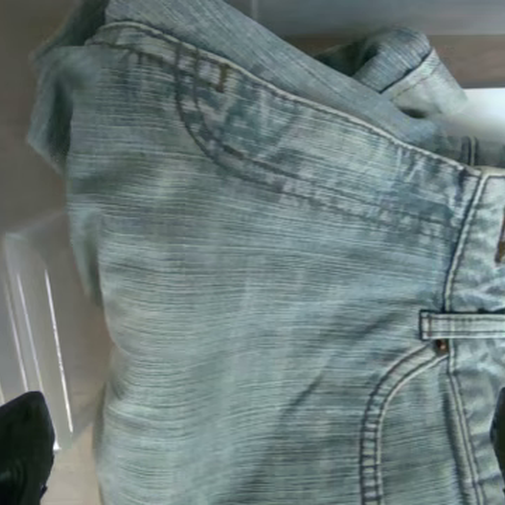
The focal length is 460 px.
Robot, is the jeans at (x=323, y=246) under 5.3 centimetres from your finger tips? no
